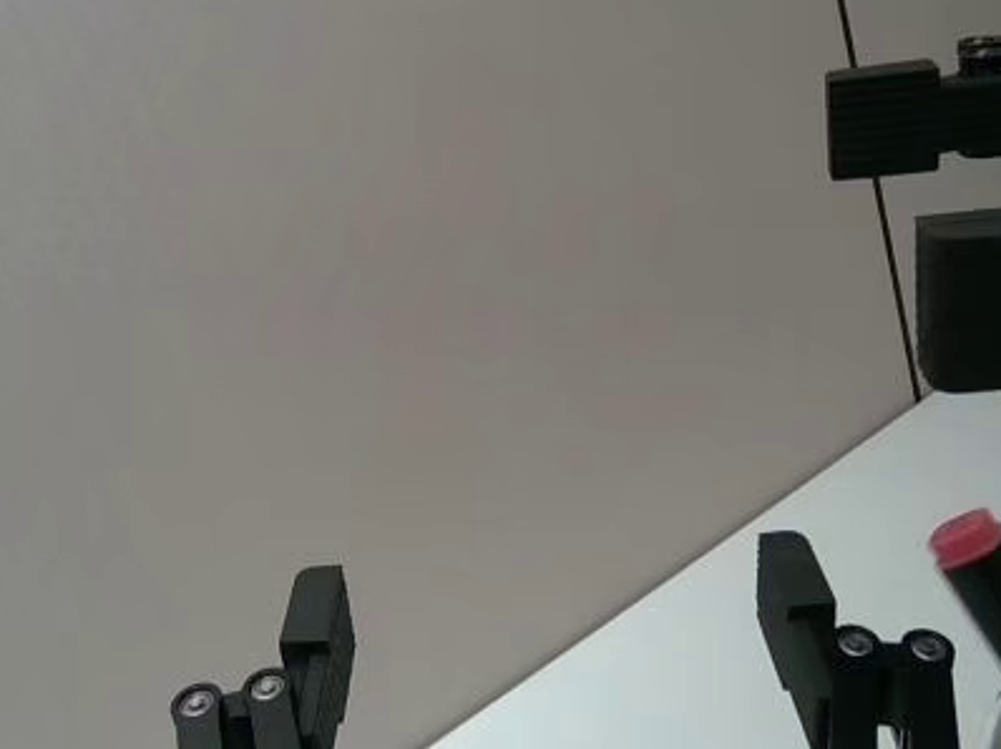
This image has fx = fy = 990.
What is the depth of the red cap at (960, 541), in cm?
18.9
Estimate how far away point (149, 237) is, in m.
0.319
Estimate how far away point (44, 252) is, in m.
0.304
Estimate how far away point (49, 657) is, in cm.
31.8
